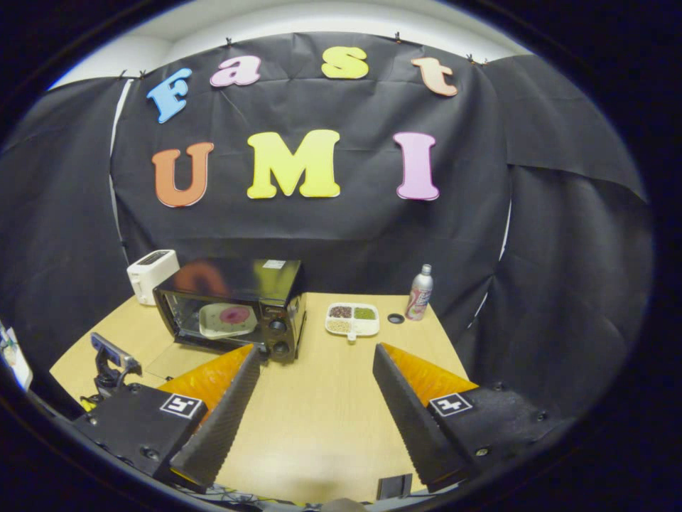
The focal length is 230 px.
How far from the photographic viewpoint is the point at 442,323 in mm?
954

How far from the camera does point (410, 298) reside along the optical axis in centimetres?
65.8

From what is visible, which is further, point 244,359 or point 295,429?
point 295,429

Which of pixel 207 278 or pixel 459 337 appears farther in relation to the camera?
pixel 459 337

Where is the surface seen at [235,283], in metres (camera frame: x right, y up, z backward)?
(-0.234, -0.069, -0.465)

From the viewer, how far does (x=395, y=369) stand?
0.109 m

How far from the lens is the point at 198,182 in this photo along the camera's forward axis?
2.430ft

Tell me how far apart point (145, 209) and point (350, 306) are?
3.380 feet

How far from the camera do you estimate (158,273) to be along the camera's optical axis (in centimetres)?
61.8

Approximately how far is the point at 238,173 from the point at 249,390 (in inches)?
33.53

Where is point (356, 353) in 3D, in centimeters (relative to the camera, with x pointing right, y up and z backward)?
(4.4, -27.3, -51.6)

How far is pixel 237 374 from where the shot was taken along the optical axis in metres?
0.099

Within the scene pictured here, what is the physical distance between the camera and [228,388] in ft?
0.271

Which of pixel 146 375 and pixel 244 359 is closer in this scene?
pixel 244 359

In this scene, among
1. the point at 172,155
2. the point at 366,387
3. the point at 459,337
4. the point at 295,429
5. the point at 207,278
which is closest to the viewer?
the point at 295,429

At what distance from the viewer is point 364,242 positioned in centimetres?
84.1

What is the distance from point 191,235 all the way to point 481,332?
55.03 inches

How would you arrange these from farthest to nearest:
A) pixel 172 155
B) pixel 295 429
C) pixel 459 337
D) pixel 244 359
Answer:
1. pixel 459 337
2. pixel 172 155
3. pixel 295 429
4. pixel 244 359

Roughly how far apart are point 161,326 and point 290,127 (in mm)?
905

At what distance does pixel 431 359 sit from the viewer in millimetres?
488

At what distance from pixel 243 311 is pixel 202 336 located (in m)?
0.139

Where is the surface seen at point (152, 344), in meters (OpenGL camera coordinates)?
(-0.523, -0.287, -0.427)

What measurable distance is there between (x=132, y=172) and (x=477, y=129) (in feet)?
5.246
